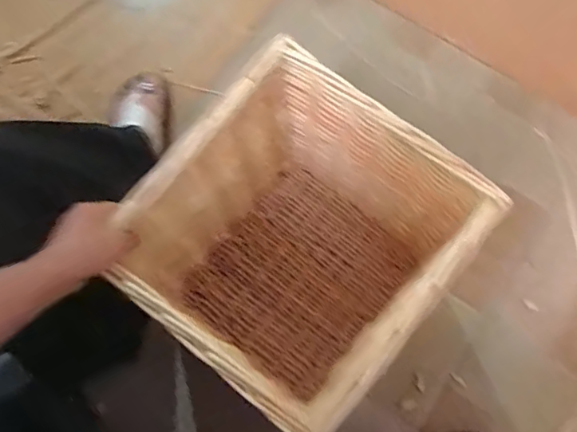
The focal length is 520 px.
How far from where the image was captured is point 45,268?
454 millimetres

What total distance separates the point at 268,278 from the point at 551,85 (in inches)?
28.85

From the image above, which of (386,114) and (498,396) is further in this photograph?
(498,396)

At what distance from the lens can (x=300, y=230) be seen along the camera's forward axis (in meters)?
0.82

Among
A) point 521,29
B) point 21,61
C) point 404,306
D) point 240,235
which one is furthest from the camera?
point 521,29

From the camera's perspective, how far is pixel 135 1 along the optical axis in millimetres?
951

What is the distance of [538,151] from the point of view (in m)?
0.81

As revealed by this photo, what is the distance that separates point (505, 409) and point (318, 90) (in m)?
0.52

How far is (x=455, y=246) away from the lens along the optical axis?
51.1 cm

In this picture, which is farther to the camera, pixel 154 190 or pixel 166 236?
pixel 166 236

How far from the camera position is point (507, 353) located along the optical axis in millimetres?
746

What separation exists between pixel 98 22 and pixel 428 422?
860mm

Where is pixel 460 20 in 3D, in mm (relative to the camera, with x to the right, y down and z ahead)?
(343, -388, 1048)

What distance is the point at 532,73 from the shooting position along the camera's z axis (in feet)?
3.51

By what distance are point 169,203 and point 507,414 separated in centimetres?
55.5

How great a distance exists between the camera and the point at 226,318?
77.2 centimetres

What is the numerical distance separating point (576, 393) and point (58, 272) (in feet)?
2.29

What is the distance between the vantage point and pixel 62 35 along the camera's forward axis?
36.80 inches

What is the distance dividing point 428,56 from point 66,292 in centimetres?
75.1

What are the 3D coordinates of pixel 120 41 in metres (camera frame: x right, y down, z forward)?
(-0.298, -0.309, 0.949)

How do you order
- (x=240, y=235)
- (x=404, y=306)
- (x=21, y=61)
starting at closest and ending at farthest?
(x=404, y=306) → (x=240, y=235) → (x=21, y=61)

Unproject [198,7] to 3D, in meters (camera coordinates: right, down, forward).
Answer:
(-0.162, -0.375, 0.964)
